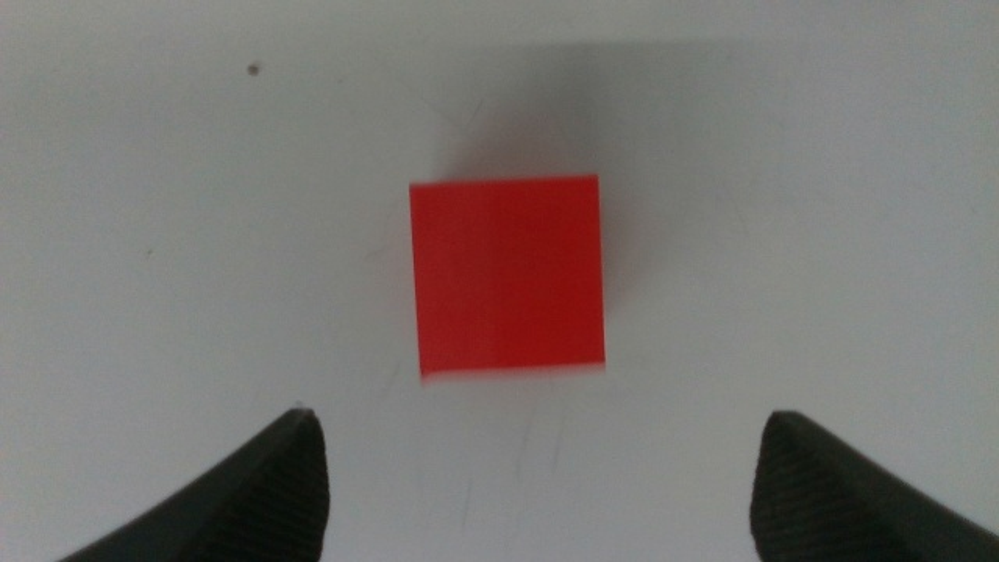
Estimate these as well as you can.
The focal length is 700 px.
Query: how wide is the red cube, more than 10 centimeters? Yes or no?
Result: No
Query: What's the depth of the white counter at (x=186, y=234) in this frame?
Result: About 23.3 centimeters
